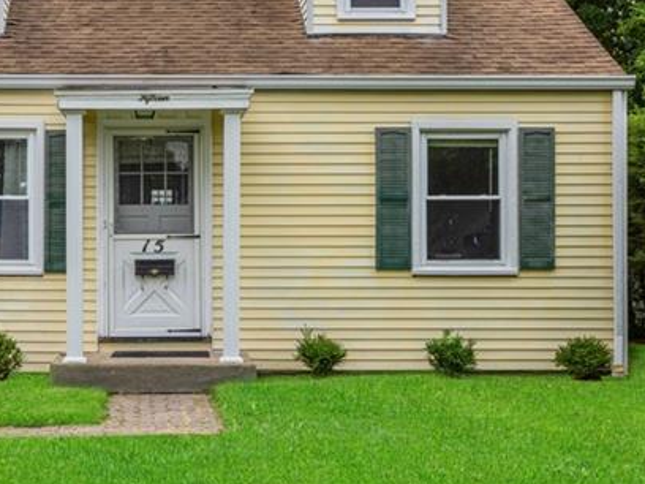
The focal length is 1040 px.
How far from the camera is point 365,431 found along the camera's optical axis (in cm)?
772

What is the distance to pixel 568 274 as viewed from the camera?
11370mm

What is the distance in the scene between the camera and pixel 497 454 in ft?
23.1

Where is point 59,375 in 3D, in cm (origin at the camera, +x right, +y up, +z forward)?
(-250, -127, 980)

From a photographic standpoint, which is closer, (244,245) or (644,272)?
(244,245)

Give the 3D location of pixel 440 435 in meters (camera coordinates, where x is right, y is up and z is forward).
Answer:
(0.79, -1.33, 7.61)

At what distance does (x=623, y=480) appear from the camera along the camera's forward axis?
6.49 metres

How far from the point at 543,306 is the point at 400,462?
196 inches

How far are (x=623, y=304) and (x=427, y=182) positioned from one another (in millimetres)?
2324

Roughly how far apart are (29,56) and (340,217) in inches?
145

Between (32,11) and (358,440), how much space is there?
258 inches

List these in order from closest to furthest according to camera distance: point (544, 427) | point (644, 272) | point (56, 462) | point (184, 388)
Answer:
point (56, 462)
point (544, 427)
point (184, 388)
point (644, 272)

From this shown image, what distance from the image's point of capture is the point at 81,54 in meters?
10.8

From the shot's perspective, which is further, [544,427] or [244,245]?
[244,245]

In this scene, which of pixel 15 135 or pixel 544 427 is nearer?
pixel 544 427

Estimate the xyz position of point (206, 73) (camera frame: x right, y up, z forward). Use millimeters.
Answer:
(-1210, 1756, 10754)

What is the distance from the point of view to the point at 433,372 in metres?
11.1

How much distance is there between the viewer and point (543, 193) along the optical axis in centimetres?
1118

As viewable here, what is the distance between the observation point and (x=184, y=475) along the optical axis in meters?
6.31

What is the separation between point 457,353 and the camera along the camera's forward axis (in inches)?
429

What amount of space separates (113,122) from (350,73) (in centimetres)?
252

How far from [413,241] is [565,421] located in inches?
126

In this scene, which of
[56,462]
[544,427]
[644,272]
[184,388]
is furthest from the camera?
[644,272]
